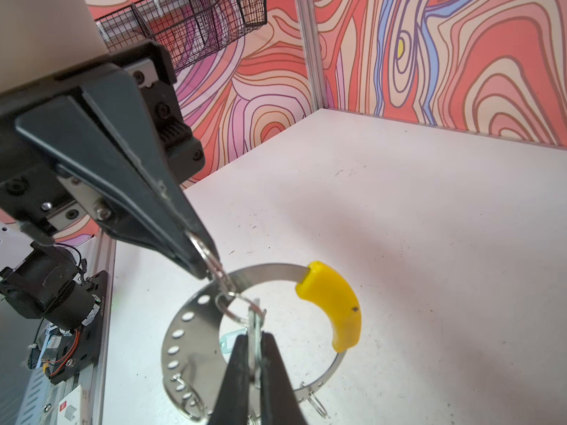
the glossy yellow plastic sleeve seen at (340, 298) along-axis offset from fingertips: 0.01 m
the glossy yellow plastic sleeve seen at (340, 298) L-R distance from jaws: right 0.04 m
